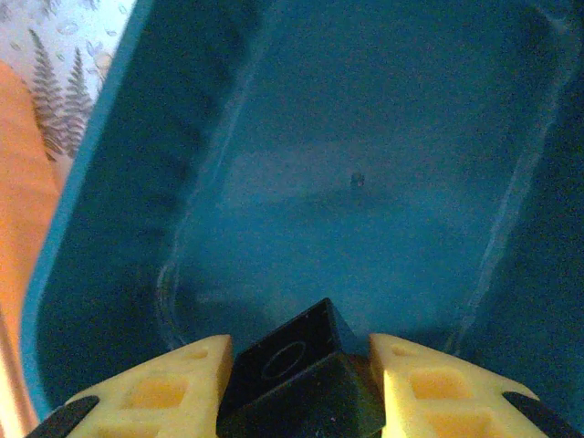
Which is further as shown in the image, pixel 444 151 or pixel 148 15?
pixel 444 151

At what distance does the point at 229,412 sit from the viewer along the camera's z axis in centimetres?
7.3

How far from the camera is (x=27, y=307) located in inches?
4.05

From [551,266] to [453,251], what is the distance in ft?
0.120

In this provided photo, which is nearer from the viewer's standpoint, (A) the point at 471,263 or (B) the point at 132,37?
(B) the point at 132,37

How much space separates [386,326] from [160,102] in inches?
5.07

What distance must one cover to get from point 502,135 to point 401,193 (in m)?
0.049

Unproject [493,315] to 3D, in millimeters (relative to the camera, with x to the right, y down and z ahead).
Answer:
(84, 41, 150)

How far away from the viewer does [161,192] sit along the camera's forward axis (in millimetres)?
136

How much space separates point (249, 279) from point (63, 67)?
0.142 meters

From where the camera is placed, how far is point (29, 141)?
16.4 centimetres

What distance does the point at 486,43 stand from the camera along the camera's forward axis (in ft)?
0.501

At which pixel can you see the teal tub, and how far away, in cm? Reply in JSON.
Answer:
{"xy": [365, 164], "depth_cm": 16.0}

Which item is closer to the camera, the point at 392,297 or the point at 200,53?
the point at 200,53

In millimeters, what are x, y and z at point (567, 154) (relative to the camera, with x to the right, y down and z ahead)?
(102, -24, 132)

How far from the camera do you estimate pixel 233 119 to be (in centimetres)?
16.2

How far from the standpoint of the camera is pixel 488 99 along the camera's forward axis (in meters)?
0.152

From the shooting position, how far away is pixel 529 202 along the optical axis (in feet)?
0.482
